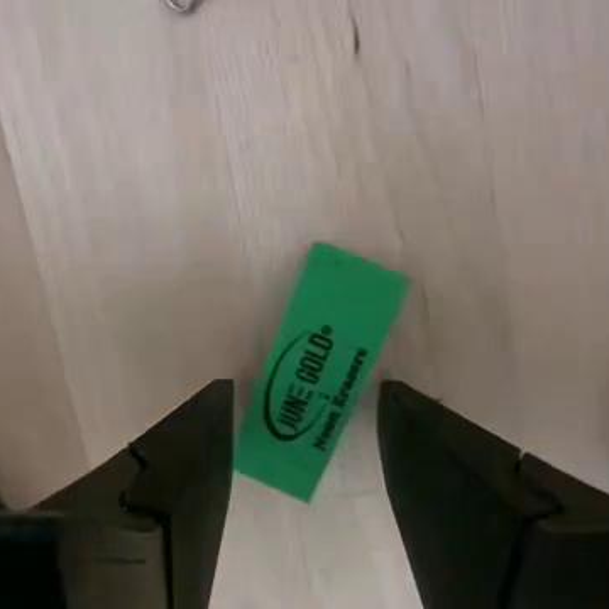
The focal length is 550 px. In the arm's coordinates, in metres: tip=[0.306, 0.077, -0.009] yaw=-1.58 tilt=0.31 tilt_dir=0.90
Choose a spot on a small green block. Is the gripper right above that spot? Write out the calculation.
Small green block: pixel (322, 373)
Where the gripper would land: (309, 405)
Gap right in the picture ≈ 0.003 m
Gap up in the picture ≈ 0.009 m
Picture right, in the arm's axes = (cos(yaw), sin(yaw)) = (cos(-1.58), sin(-1.58)) = (-0.009, -1.000)
Picture up, in the arm's axes = (-sin(yaw), cos(yaw)) = (1.000, -0.009)
Move = gap right * picture right + gap up * picture up = 0.003 * (-0.009, -1.000) + 0.009 * (1.000, -0.009) = (0.009, -0.003) m
Goal = tip + move = (0.306, 0.077) + (0.009, -0.003) = (0.315, 0.074) m
Length of the move = sqrt(0.009^2 + (-0.003)^2) = 0.009 m
Lined up (within 0.02 m)? 0.009 < 0.02, so yes
